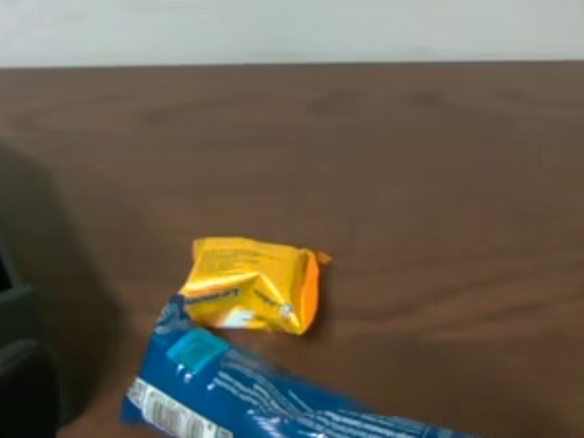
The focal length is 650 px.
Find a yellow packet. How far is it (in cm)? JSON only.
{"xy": [248, 289], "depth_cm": 31.1}
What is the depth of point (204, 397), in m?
0.243
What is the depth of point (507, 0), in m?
0.595
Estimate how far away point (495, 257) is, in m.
0.374
